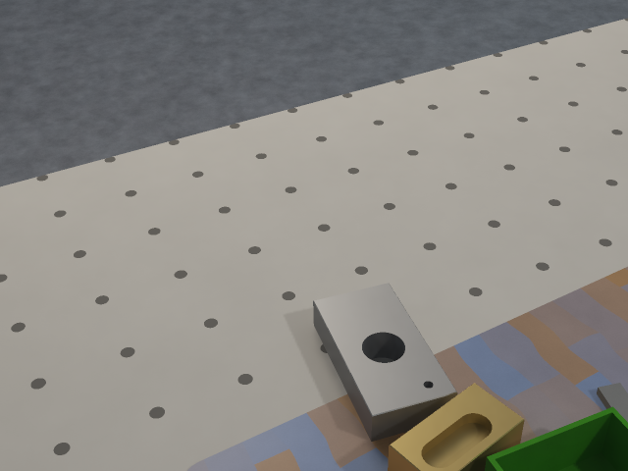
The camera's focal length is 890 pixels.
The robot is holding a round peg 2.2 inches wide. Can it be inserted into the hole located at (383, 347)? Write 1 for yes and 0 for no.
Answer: 0
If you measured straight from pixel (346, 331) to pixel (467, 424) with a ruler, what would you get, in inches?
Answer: 4.0
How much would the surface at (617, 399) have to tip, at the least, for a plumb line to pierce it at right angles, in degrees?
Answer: 0
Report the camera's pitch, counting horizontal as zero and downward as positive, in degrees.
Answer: 37
